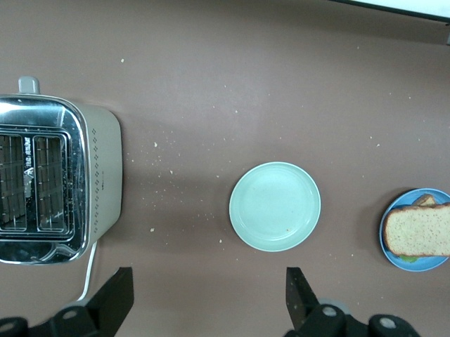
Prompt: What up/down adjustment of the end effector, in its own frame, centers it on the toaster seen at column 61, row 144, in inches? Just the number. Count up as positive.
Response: 3.2

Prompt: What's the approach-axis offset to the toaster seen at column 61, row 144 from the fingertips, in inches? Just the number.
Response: 8.7

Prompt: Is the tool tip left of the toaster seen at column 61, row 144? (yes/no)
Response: No

